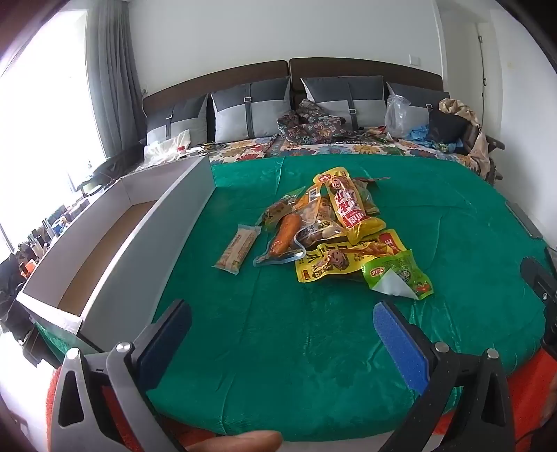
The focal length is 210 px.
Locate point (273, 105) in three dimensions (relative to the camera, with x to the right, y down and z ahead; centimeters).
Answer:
(-5.2, -86.9, 120.5)

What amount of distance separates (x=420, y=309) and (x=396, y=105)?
1.415m

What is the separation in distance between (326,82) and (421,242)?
1343mm

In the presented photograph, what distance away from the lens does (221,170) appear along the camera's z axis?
0.661 m

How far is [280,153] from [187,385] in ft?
3.207

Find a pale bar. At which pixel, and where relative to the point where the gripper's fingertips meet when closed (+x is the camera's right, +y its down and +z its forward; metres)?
(238,248), offset (-0.064, -0.021, 0.192)

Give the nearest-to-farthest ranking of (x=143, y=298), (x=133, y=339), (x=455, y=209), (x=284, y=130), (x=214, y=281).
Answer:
(x=133, y=339), (x=143, y=298), (x=214, y=281), (x=455, y=209), (x=284, y=130)

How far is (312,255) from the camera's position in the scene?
0.288m

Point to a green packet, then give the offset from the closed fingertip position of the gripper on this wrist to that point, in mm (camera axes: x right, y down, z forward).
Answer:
[400, 275], offset (148, 10, 102)

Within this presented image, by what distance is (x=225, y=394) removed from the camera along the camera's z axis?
0.555ft

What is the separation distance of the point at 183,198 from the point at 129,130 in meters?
1.772

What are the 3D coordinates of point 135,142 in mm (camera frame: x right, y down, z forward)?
(-1323, -877, 1482)

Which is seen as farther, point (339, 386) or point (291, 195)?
point (291, 195)

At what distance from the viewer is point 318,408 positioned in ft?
0.497

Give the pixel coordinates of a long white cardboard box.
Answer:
[115, 250]

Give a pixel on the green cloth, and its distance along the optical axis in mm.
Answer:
(279, 348), 209 mm

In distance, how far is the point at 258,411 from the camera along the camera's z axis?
0.506ft

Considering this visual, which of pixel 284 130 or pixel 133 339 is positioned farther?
pixel 284 130

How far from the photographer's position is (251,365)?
195 mm

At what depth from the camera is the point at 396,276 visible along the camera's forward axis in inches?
8.94

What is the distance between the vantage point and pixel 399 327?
0.080m
